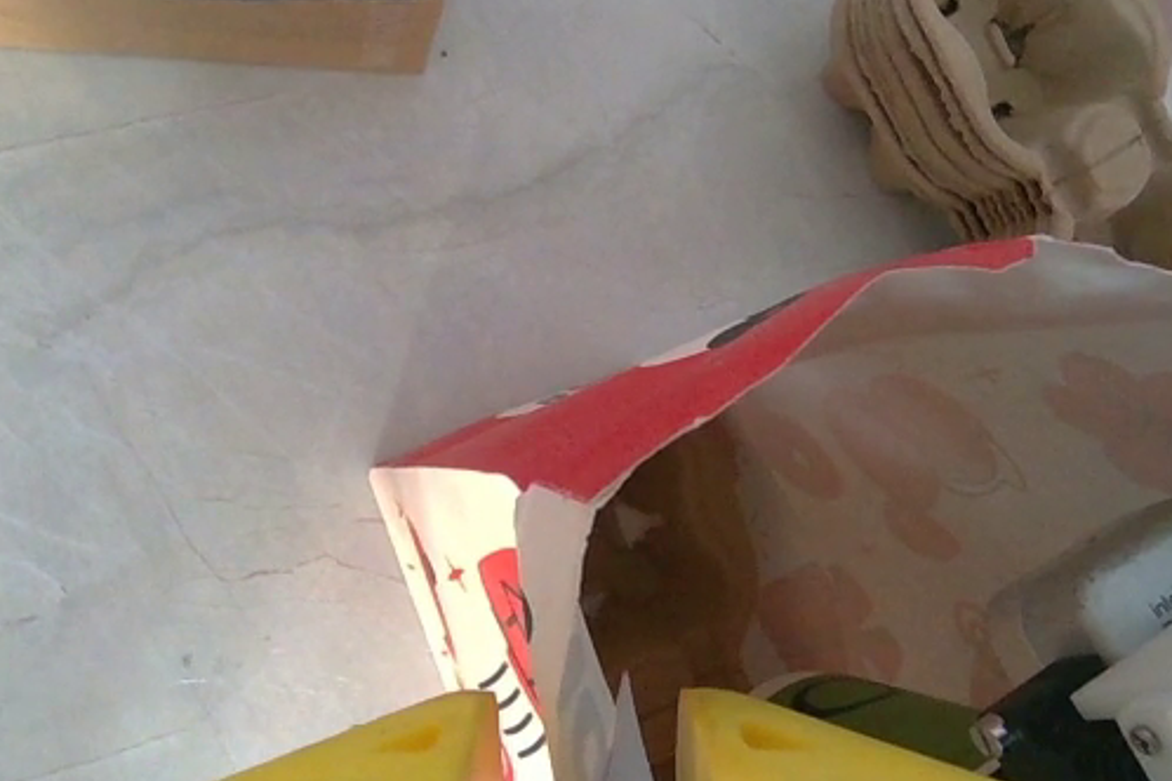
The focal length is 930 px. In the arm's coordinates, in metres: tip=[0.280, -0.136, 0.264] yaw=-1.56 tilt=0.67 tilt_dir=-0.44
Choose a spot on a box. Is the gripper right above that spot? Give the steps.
Box: at (806, 492)
Where the gripper would land: (352, 586)
Offset right in the image ≈ 0.135 m
Offset up in the image ≈ 0.031 m
Image right, in the arm's axes = (cos(yaw), sin(yaw)) = (cos(-1.56), sin(-1.56)) = (0.011, -1.000)
Image up, in the arm's axes = (-sin(yaw), cos(yaw)) = (1.000, 0.011)
Move = offset right · image right + offset up · image up = 0.135 · (0.011, -1.000) + 0.031 · (1.000, 0.011) = (0.032, -0.135) m
Target = tip + move = (0.280, -0.136) + (0.032, -0.135) = (0.312, -0.271) m
Distance to move = √(0.032² + (-0.135)²) = 0.139 m
Lined up (within 0.02 m)? 0.139 ≥ 0.02, so no
